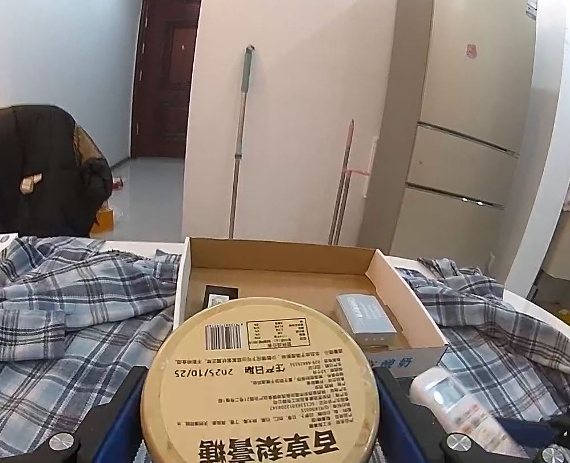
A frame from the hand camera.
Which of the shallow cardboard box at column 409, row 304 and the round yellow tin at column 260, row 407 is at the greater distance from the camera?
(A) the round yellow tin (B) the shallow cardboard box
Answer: B
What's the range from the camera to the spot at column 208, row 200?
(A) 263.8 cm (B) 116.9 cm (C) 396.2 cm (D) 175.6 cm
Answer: D
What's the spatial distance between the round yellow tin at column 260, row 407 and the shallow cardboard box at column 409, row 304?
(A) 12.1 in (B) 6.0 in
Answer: A
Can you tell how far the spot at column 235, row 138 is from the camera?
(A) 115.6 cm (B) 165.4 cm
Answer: B
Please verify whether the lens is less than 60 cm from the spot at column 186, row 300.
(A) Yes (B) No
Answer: A
